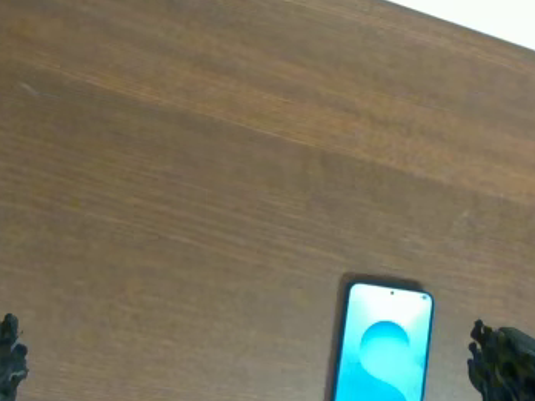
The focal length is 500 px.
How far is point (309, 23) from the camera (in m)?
0.439
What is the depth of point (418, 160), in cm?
44.3
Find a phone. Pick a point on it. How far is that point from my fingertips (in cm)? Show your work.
Where the fingertips would meet: pixel (253, 349), depth ≈ 9.5 cm
Phone: pixel (388, 311), depth ≈ 41.1 cm
Forward = object depth − fingertip depth = 41.1 − 9.5 = 31.6 cm
Right of the fingertips ≈ 10.8 cm
Down from the fingertips ≈ 8.0 cm
Total distance = √(forward² + right² + down²) = √(31.6² + 10.8² + 8.0²) = 34.3 cm
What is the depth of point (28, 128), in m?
0.383
